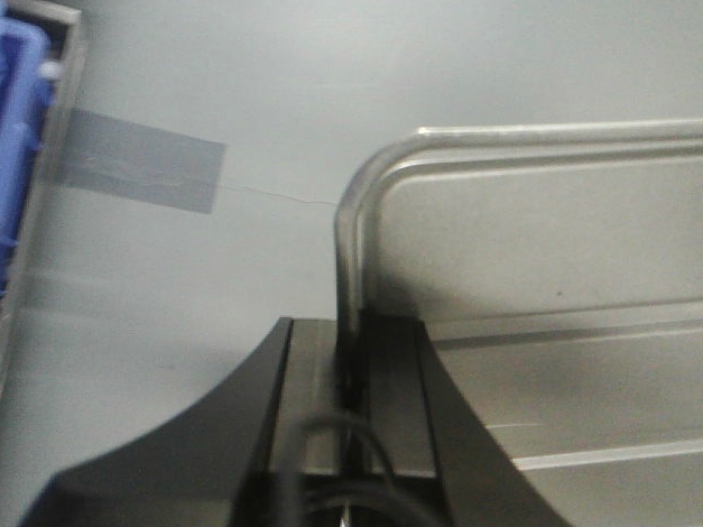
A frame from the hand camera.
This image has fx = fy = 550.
Find which of the silver tray at (530, 253) and the spot at (507, 413) lies farther from the camera.
A) the spot at (507, 413)
B) the silver tray at (530, 253)
A)
Which one is deeper in the image, the spot at (539, 405) or the spot at (387, 183)?
A) the spot at (539, 405)
B) the spot at (387, 183)
A)
Estimate the true distance between the spot at (230, 390) and the silver tray at (530, 253).
A) 2.8 in
B) 4.7 in
C) 1.7 in
D) 7.9 in
A)
